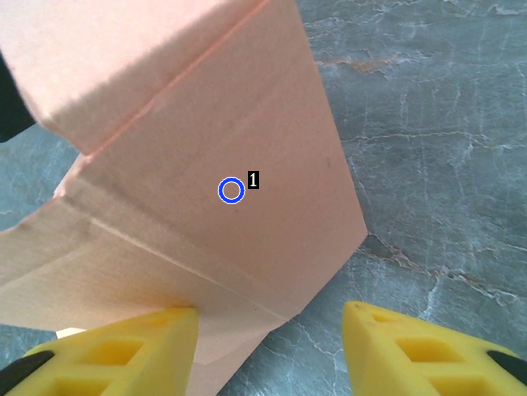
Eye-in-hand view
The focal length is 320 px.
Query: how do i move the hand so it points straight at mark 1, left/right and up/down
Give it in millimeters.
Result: Left by 8 millimetres, up by 43 millimetres.
